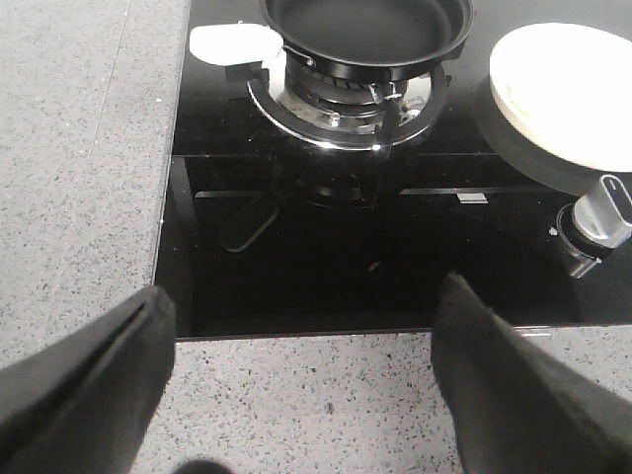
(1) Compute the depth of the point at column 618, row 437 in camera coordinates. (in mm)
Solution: 62 mm
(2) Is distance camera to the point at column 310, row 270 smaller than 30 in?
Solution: Yes
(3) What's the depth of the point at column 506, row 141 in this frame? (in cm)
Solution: 41.7 cm
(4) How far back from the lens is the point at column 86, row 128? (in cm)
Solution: 39.4 cm
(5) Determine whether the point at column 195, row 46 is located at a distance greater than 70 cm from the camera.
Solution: No
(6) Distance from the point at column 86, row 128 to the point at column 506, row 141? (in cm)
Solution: 34.9 cm
